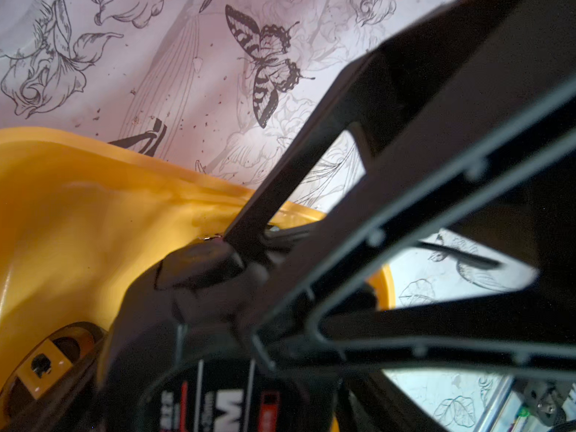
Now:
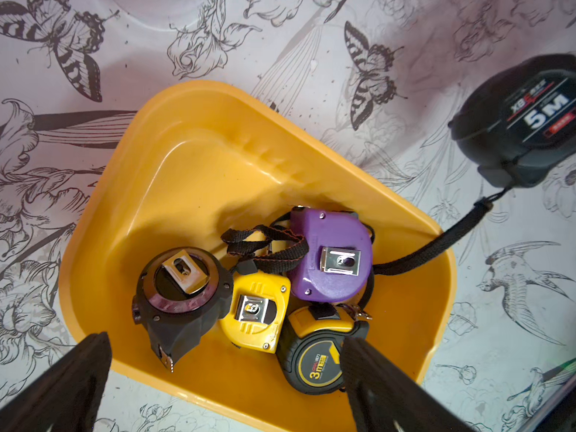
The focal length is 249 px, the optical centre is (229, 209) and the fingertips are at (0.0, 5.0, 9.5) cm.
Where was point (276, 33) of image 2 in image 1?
[142, 35]
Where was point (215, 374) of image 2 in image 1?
out of view
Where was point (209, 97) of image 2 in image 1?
[24, 147]
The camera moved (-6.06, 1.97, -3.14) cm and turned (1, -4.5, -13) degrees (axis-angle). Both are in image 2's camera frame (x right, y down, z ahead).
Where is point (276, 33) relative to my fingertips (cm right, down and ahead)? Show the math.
Same point in image 1: (142, 35)
Lens distortion: small
Without the rotation = (142, 35) rotated by (-1, 4.5, 13) degrees = (203, 32)
Shift in x = 203 - 276 = -73 px
Pixels from centre = 203 - 229 = -26 px
Depth = (focal length · move right - pixels from centre · move ahead) / shift = (249 · (-6.06) - (-26) · (-3.14)) / (-73) = (-1508.94 - 81.64) / (-73) = -1590.58 / (-73) = 21.8 cm
Right of the camera ≈ 4.2 cm
Down from the camera ≈ -14.5 cm
From the fingertips = (right, down, depth) - fingertips = (4.2, -14.5, 21.8) - (0.0, 5.0, 9.5) = (4.2, -19.5, 12.3) cm
Would the fingertips close on that exact spot? no
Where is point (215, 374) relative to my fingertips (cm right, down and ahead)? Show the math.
Same point in image 1: out of view, so can't triangulate
Depth ≈ 17.0 cm
Right of the camera ≈ -1.0 cm
Down from the camera ≈ 10.6 cm
From the fingertips = (right, down, depth) - fingertips = (-1.0, 10.6, 17.0) - (0.0, 5.0, 9.5) = (-1.0, 5.6, 7.5) cm
Would the fingertips close on that exact spot? no
